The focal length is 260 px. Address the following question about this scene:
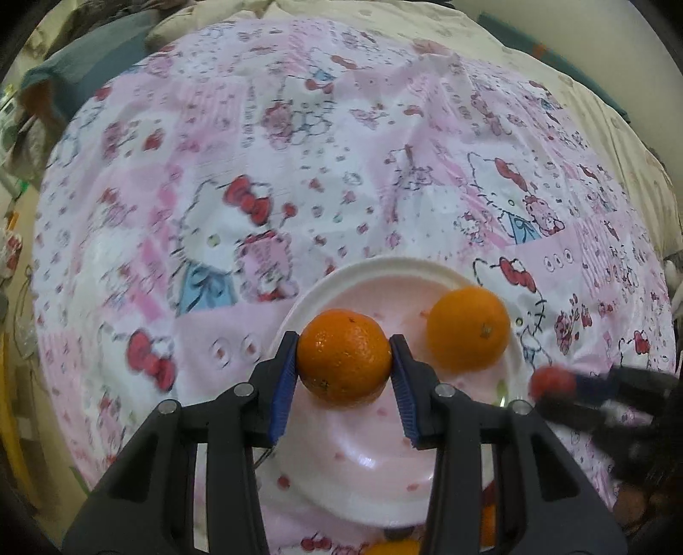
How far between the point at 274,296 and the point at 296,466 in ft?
0.395

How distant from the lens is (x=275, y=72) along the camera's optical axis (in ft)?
0.938

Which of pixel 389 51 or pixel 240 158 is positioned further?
pixel 389 51

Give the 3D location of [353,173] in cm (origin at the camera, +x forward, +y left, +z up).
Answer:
(23.1, -1.0, 9.3)

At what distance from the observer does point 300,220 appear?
0.210 metres

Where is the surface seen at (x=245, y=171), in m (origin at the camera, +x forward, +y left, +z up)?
(0.232, 0.096, 0.100)

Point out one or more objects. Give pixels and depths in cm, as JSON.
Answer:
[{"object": "large orange", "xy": [468, 328], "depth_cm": 15.4}, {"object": "pink-and-white plate", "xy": [363, 460], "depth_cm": 14.9}, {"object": "orange mandarin", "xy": [341, 341], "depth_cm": 9.9}]

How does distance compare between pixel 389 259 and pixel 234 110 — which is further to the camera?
pixel 234 110

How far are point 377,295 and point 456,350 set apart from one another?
7.2 centimetres

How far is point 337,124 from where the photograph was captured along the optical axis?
0.271m

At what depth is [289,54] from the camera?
0.300m

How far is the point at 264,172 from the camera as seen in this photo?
235 millimetres

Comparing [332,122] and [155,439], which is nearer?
[155,439]

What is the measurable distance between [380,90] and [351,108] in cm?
6.4

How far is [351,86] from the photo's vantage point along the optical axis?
11.81 inches

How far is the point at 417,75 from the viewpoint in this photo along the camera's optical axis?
32.1 centimetres

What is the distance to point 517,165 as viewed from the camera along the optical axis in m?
0.291

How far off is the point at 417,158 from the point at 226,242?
0.712ft
